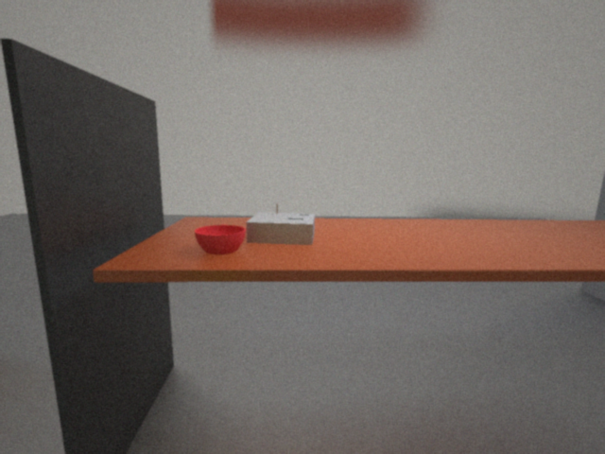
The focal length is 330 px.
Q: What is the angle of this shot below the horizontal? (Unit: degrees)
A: 12
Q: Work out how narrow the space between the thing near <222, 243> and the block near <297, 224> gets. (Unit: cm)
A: 3.6
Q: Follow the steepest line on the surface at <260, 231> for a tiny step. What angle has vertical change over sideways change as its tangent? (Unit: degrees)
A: 90
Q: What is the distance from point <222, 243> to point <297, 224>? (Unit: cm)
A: 23.2
